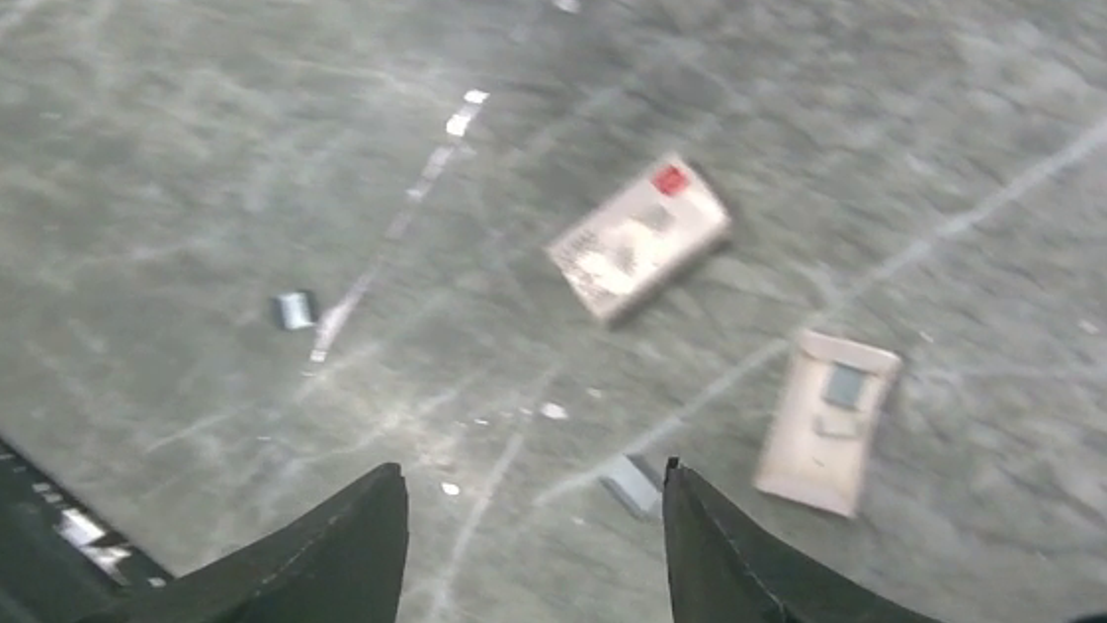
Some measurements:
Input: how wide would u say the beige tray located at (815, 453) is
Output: About 0.031 metres
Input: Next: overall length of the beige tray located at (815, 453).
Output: About 0.053 metres
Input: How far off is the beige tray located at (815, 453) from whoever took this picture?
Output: About 0.253 metres
